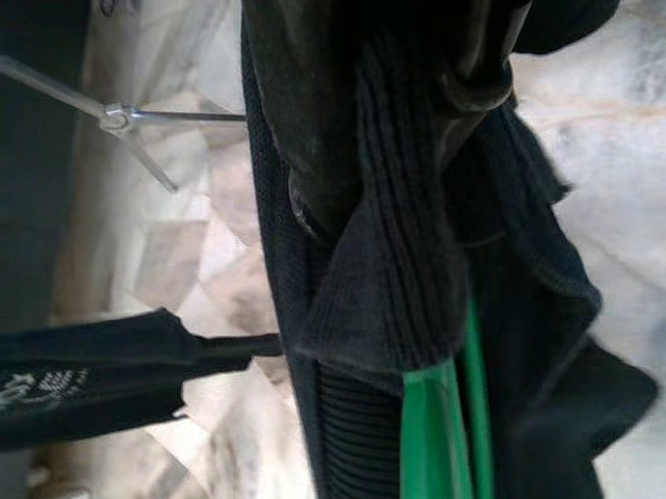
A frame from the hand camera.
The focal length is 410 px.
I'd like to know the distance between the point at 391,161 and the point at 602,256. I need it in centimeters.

70.7 cm

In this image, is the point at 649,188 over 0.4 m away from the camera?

Yes

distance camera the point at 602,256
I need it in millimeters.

643 mm

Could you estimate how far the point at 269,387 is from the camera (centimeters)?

92.3 cm

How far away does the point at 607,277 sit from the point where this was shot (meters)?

0.637 m

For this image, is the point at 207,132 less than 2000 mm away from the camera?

Yes

